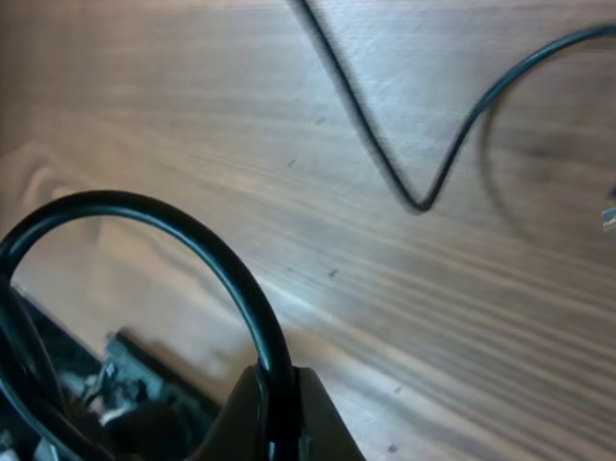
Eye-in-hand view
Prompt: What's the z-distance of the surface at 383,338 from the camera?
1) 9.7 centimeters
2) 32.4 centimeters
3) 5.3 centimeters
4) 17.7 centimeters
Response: 2)

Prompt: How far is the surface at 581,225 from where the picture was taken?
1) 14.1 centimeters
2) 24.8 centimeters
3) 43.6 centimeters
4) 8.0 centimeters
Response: 2)

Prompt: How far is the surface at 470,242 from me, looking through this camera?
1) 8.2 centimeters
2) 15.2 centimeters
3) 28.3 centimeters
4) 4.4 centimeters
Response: 3)

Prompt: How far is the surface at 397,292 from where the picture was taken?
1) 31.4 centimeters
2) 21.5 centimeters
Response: 1)

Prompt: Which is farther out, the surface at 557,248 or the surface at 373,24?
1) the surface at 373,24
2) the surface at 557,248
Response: 1)

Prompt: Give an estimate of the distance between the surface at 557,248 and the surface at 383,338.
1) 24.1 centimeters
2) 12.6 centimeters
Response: 2)

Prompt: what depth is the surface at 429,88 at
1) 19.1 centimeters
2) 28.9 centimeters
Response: 2)

